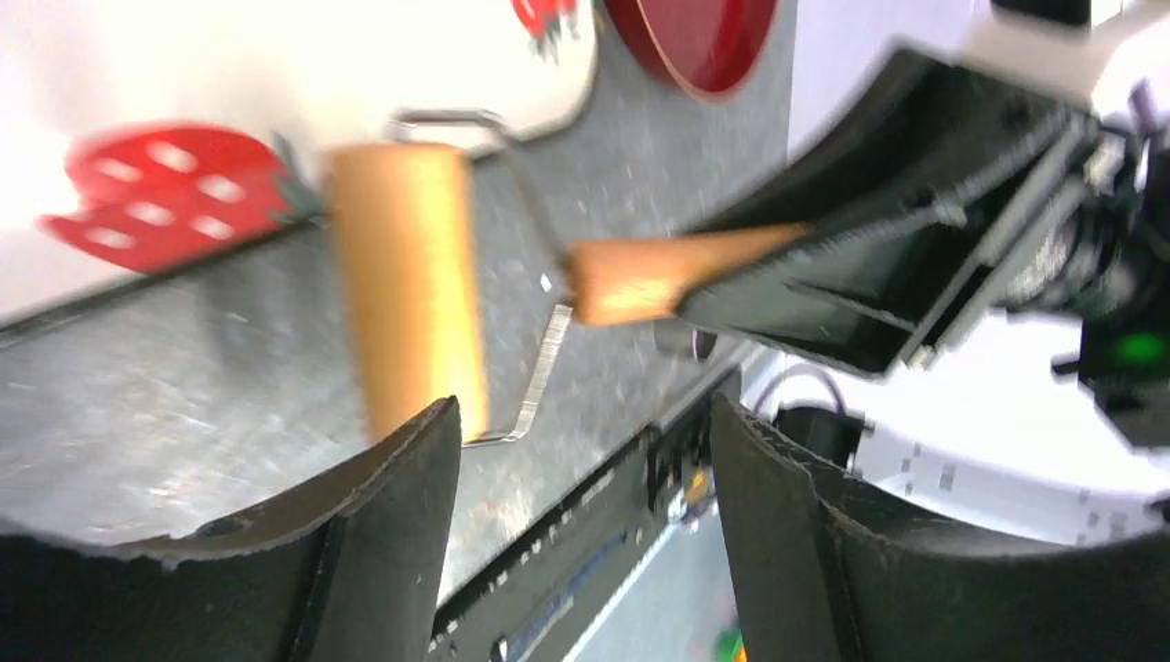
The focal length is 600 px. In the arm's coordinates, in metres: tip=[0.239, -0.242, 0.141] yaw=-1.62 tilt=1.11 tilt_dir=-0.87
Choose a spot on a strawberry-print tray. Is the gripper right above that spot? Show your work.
Strawberry-print tray: at (181, 102)
Going straight down, the gripper lands at: (424, 369)
Offset right in the picture ~ -0.029 m
Offset up in the picture ~ 0.079 m
Picture right, in the arm's axes = (cos(yaw), sin(yaw)) = (cos(-1.62), sin(-1.62)) = (-0.049, -0.999)
Picture up, in the arm's axes = (-sin(yaw), cos(yaw)) = (0.999, -0.049)
Move = offset right * picture right + offset up * picture up = -0.029 * (-0.049, -0.999) + 0.079 * (0.999, -0.049) = (0.080, 0.025) m
New position = tip + move = (0.239, -0.242) + (0.080, 0.025) = (0.319, -0.217) m
Length of the move = sqrt(0.080**2 + 0.025**2) = 0.084 m
Lined up (within 0.02 m)? 0.084 >= 0.02, so no
